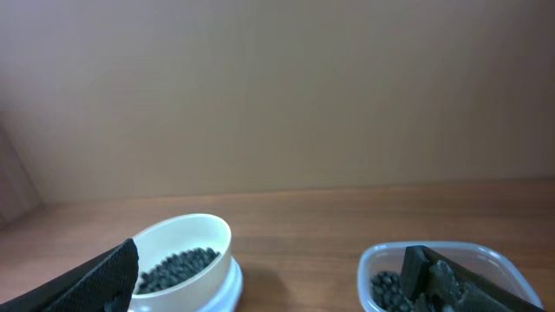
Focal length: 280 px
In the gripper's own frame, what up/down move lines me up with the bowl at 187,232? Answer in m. The gripper should go 0.235 m down.
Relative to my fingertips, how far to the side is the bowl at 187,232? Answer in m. 0.145 m left.
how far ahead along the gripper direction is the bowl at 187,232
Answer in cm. That'd be 29.3 cm.
